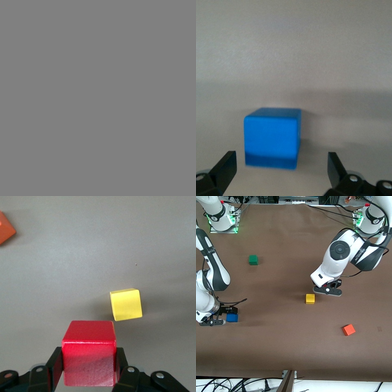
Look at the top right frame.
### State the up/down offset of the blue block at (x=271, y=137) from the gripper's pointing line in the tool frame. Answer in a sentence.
Offset is 2.8 centimetres up.

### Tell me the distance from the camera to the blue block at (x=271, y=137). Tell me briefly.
Roughly 14.0 centimetres.

